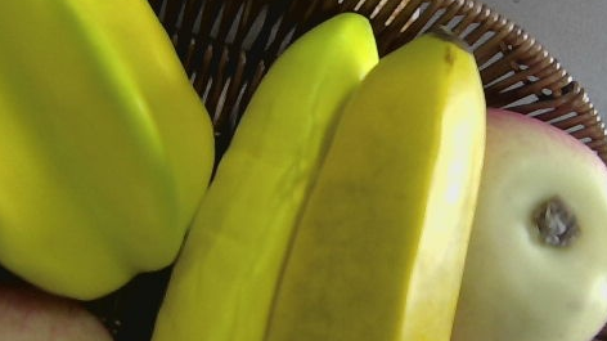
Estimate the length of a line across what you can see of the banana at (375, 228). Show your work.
Physical size ≈ 3.3 cm
Endpoints: (301, 215), (466, 246)
Size in the image = √((466 − 301)² + (246 − 215)²) = 168 px
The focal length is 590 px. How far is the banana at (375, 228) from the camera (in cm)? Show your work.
Depth = focal length × physical size / size in the image = 590 × 3.3 / 168 = 11.6 cm
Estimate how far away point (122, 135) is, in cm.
12.9
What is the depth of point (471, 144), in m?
0.118
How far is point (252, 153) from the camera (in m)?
0.130
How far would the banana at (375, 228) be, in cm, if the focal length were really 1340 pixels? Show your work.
Depth = focal length × physical size / size in the image = 1340 × 3.3 / 168 = 26.3 cm
